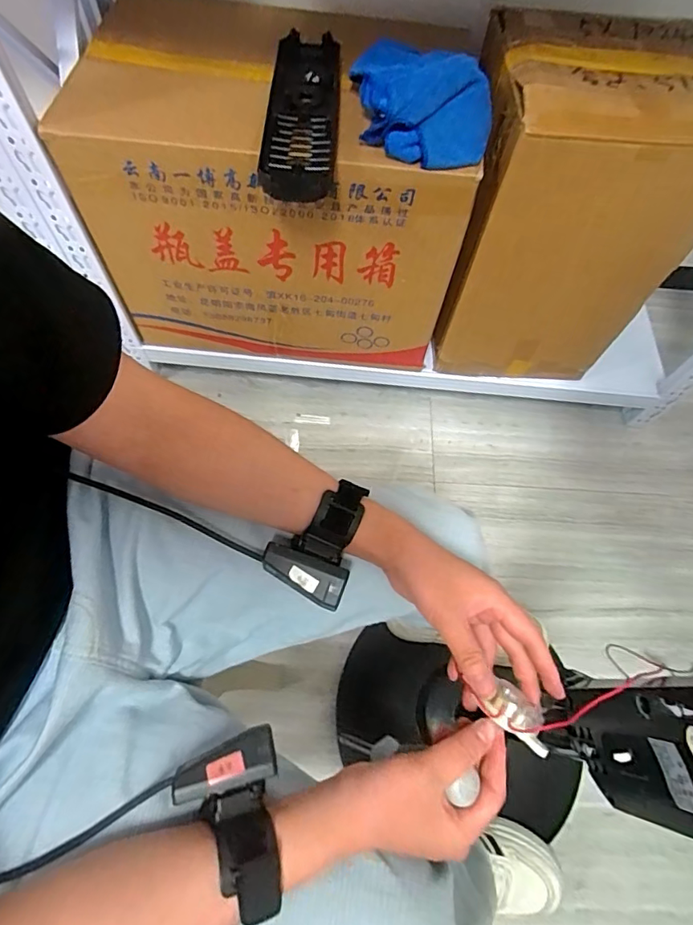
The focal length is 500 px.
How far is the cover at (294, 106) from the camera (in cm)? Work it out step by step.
Endpoints: (297, 30), (285, 203)
Actual span ≈ 23.5 cm
Span in the image = √((297 − 285)² + (203 − 30)²) = 173 px
Depth = focal length × actual span / span in the image = 500 × 23.5 / 173 = 67.9 cm
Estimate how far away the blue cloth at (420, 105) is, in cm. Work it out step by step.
Endpoints: (350, 81), (488, 81)
Actual span ≈ 17.5 cm
Span in the image = 488 − 350 = 138 px
Depth = focal length × actual span / span in the image = 500 × 17.5 / 138 = 63.4 cm
